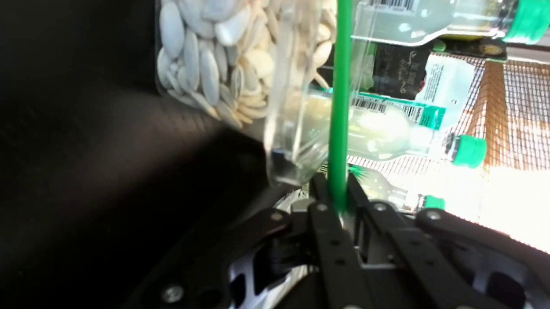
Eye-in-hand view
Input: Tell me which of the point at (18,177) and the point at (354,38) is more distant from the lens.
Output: the point at (354,38)
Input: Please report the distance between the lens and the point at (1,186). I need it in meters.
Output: 0.083 metres
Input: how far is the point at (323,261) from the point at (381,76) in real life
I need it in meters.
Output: 0.238 metres
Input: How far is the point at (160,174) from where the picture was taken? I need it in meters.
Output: 0.144 metres
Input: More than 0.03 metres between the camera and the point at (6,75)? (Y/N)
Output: Y
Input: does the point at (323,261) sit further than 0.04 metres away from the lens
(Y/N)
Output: Y
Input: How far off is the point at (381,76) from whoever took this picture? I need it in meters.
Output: 0.289 metres
